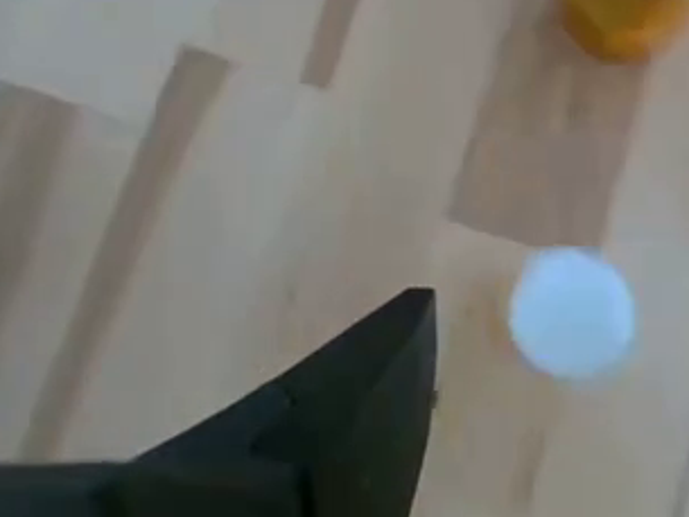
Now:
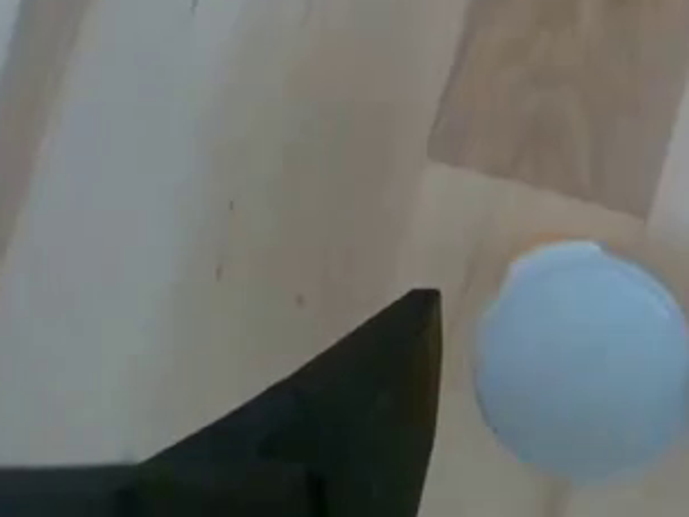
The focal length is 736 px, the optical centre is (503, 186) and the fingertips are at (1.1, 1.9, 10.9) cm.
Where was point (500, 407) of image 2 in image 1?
[529, 345]
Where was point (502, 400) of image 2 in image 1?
[530, 341]
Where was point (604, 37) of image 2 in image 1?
[567, 142]
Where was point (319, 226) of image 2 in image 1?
[364, 263]
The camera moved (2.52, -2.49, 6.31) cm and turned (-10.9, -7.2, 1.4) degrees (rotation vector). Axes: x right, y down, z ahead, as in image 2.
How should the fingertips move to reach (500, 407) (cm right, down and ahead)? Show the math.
Same point in image 1: (529, 345)
Lens distortion: small
Corrected for the turn = (529, 345) rotated by (10.9, 7.2, -1.4) degrees = (623, 202)
Disparity in y = 202 - 407 = -205 px
Pixels from centre = 202 - 186 = 16 px
Depth = (focal length · move down - pixels from centre · move ahead) / disparity = (736 · (-2.49) - 16 · 6.31) / (-205) = (-1832.64 - 100.96) / (-205) = -1933.6 / (-205) = 9.4 cm
Right of the camera = (x - centre x) · depth / focal length = (500 - 503) · 9.4 / 736 = 0.0 cm
Down from the camera = (y - centre y) · depth / focal length = (407 - 186) · 9.4 / 736 = 2.8 cm
From the fingertips = (right, down, depth) - fingertips = (0.0, 2.8, 9.4) - (1.1, 1.9, 10.9) = (-1.1, 0.9, -1.5) cm
Would the fingertips close on that exact spot? yes
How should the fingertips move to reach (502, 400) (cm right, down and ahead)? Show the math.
Same point in image 1: (530, 341)
Lens distortion: small
Corrected for the turn = (530, 341) rotated by (10.9, 7.2, -1.4) degrees = (624, 198)
Disparity in y = 198 - 400 = -202 px
Pixels from centre = 198 - 186 = 12 px
Depth = (focal length · move down - pixels from centre · move ahead) / disparity = (736 · (-2.49) - 12 · 6.31) / (-202) = (-1832.64 - 75.72) / (-202) = -1908.36 / (-202) = 9.4 cm
Right of the camera = (x - centre x) · depth / focal length = (502 - 503) · 9.4 / 736 = 0.0 cm
Down from the camera = (y - centre y) · depth / focal length = (400 - 186) · 9.4 / 736 = 2.7 cm
From the fingertips = (right, down, depth) - fingertips = (0.0, 2.7, 9.4) - (1.1, 1.9, 10.9) = (-1.1, 0.8, -1.5) cm
Would the fingertips close on that exact spot? yes
